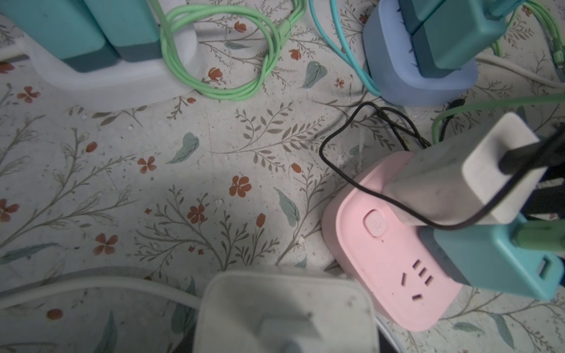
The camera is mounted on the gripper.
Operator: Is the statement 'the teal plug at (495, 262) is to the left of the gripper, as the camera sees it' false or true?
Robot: false
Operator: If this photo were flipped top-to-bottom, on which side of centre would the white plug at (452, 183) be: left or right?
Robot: right
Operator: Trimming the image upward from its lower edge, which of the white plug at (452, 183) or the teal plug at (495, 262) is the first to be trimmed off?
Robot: the teal plug
